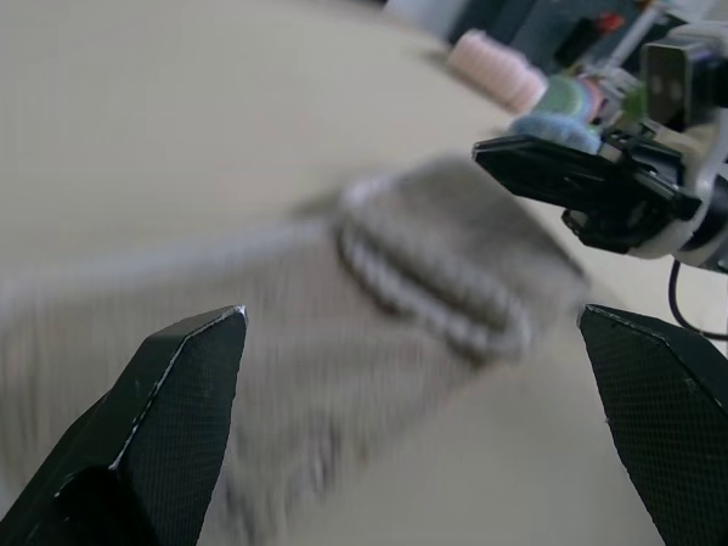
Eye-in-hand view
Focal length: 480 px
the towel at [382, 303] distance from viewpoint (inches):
8.4
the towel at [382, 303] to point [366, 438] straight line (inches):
2.7
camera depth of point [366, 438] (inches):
6.3
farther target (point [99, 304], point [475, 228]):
point [475, 228]
